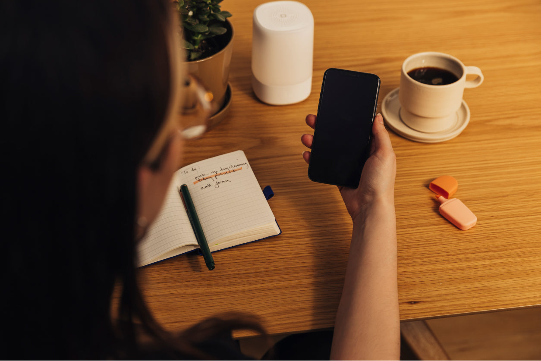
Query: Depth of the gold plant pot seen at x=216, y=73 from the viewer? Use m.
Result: Approximately 0.96 meters
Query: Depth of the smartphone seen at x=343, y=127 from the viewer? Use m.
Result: Approximately 0.89 meters
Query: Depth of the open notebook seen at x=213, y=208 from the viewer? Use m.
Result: Approximately 0.88 meters
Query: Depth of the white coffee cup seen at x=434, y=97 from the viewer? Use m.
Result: Approximately 0.93 meters
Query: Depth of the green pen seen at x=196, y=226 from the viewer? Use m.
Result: Approximately 0.85 meters
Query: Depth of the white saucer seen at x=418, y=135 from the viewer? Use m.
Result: Approximately 0.97 meters
